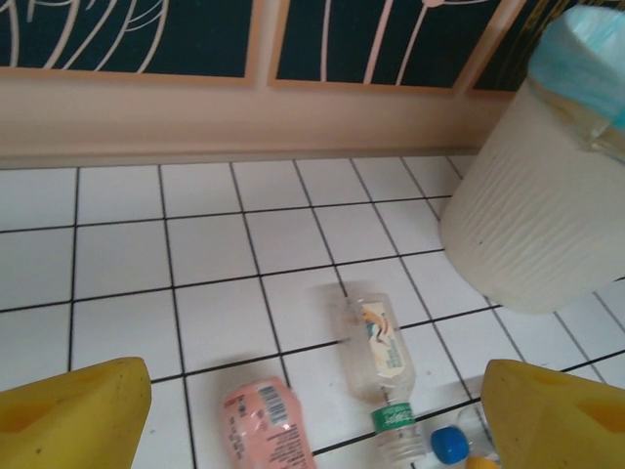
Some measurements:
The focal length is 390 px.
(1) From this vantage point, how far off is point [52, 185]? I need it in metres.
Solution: 0.476 m
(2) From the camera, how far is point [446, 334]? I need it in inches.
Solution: 18.8 in
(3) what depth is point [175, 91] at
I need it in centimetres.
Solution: 50.4 cm
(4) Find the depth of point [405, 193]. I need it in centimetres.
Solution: 62.2 cm
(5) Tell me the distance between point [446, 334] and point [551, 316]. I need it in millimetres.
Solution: 179 mm
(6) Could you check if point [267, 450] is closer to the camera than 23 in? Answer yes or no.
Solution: yes
